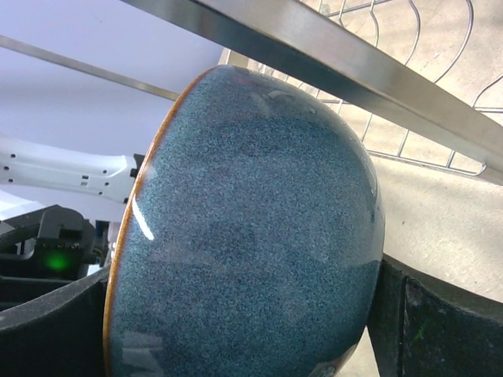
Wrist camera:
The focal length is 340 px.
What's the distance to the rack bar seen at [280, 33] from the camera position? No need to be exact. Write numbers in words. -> sixty-nine millimetres
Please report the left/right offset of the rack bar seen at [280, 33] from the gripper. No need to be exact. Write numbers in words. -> right by seven millimetres
